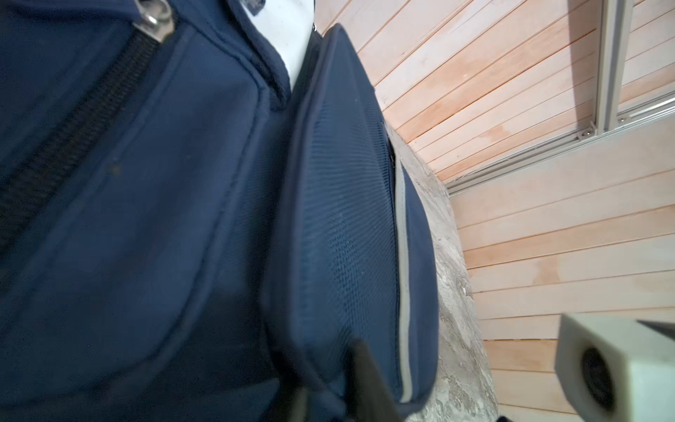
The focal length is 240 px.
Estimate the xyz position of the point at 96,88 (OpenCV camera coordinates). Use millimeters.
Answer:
(-66, -34, 66)

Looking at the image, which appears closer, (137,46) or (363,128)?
(137,46)

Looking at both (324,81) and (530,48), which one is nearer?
(324,81)

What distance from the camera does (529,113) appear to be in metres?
0.59

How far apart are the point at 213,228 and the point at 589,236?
0.84m

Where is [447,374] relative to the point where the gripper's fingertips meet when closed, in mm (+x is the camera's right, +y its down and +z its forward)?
(200, 200, 307)

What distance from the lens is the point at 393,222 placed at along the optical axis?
15.4 cm

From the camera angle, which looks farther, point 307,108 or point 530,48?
point 530,48

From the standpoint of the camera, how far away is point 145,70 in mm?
73

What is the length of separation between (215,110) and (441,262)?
21.89 inches

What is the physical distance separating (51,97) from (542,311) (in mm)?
853

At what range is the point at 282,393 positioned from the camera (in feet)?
0.20

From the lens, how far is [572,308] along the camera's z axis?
1.860ft

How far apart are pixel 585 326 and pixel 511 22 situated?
1.790 ft

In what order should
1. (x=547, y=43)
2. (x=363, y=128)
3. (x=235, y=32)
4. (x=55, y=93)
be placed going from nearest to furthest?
(x=55, y=93)
(x=235, y=32)
(x=363, y=128)
(x=547, y=43)

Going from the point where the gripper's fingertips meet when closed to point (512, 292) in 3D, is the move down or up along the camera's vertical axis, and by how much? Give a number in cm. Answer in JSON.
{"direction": "down", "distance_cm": 14.3}

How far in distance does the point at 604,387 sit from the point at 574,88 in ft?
2.38

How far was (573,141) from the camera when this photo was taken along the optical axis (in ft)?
2.06

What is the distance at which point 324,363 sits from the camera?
0.07 metres

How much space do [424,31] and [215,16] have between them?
46.9 centimetres

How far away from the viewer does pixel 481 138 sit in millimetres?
652

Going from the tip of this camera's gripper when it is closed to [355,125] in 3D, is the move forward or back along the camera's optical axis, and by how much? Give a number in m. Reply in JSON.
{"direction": "forward", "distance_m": 0.038}

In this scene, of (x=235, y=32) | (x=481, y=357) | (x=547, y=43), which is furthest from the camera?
(x=481, y=357)

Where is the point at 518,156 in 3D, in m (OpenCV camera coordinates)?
(0.557, -0.168, 0.702)

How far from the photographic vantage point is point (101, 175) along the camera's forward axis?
0.06 metres

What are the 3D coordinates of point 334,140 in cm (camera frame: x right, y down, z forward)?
(0.1, -3.1, 10.3)

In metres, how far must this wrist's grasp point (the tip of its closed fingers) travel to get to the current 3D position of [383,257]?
0.05
